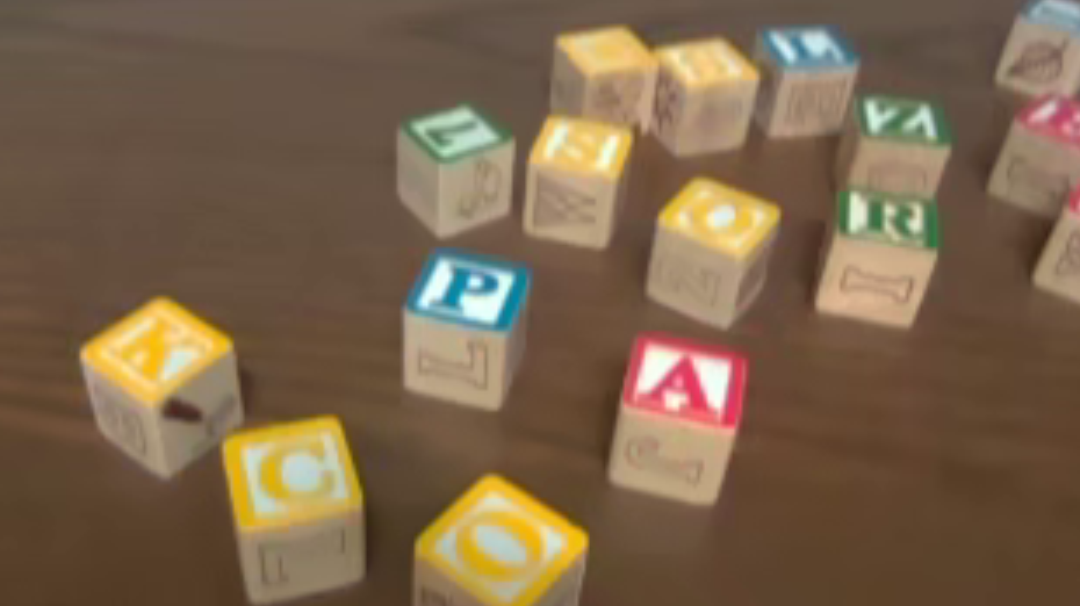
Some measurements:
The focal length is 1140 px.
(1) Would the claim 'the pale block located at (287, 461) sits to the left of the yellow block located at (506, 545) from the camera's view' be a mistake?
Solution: no
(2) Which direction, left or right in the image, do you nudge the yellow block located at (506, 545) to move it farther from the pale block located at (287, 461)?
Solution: right
